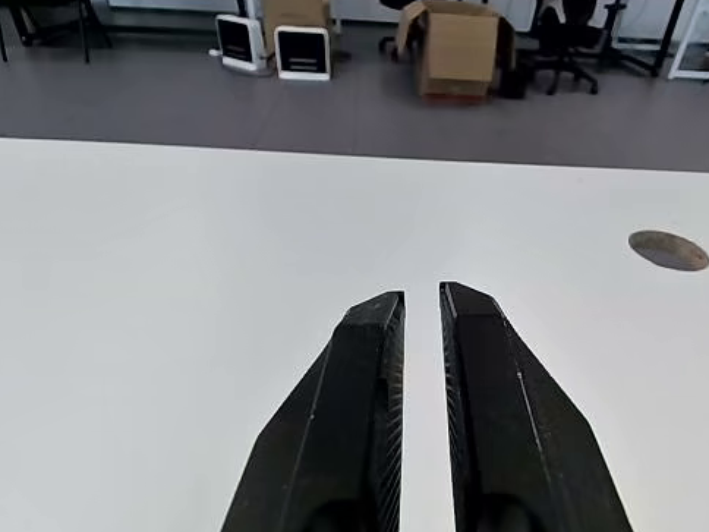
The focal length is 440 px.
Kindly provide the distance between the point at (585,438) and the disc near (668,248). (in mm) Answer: 371 millimeters.
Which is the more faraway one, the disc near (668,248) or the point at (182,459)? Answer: The disc near (668,248).
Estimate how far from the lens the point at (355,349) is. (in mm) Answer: 71 millimeters.
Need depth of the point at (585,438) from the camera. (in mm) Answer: 57 millimeters.
